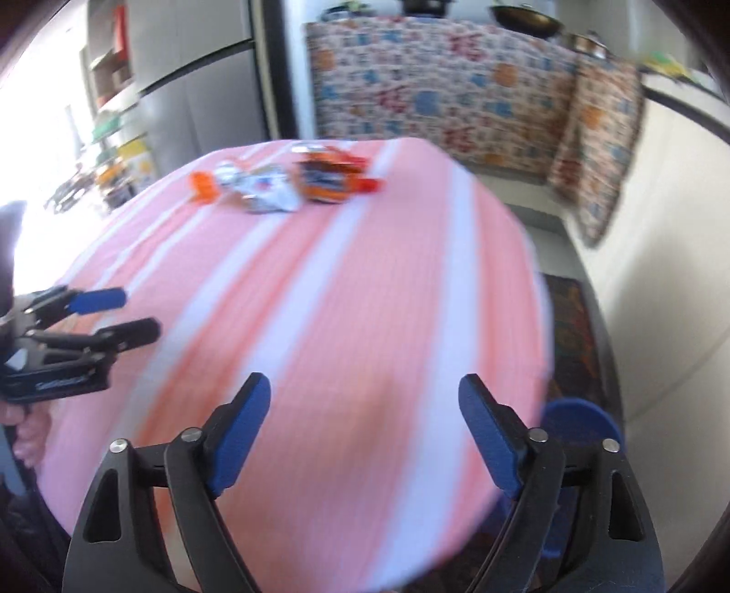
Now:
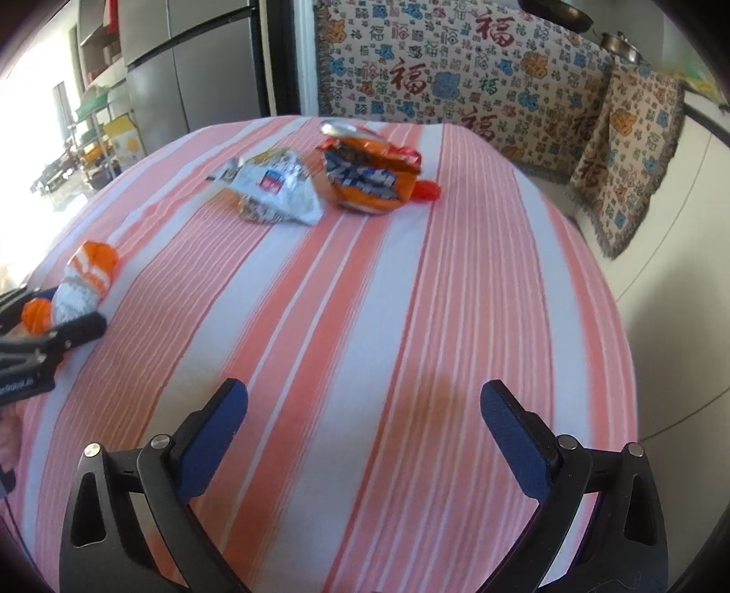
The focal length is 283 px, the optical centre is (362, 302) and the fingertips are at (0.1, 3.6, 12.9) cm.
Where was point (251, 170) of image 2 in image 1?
[249, 178]
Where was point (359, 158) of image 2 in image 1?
[325, 167]
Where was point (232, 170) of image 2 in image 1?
[236, 179]
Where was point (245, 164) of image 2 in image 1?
[246, 175]
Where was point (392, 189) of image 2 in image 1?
[344, 185]
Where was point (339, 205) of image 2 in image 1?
[311, 199]
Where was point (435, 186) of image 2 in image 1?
[375, 182]
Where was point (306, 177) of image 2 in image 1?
[289, 181]
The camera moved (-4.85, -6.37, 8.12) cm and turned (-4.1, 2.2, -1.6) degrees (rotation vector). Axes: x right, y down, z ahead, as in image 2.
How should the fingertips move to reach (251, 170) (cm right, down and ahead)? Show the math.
In image 1: (249, 178)
Lens distortion: too large to triangulate
Depth by eye ≈ 17.4 cm
Right of the camera ≈ -7.9 cm
Down from the camera ≈ -9.3 cm
From the fingertips = (right, down, depth) - fingertips = (-7.9, -9.3, 17.4) - (0.1, 3.6, 12.9) = (-8.0, -12.9, 4.5) cm
If I closed now, would that point be between the fingertips? no
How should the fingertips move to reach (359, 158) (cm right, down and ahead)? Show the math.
In image 1: (325, 167)
Lens distortion: too large to triangulate
Depth by eye ≈ 18.7 cm
Right of the camera ≈ -0.2 cm
Down from the camera ≈ -10.5 cm
From the fingertips = (right, down, depth) - fingertips = (-0.2, -10.5, 18.7) - (0.1, 3.6, 12.9) = (-0.3, -14.1, 5.8) cm
If I closed now, would that point be between the fingertips? no
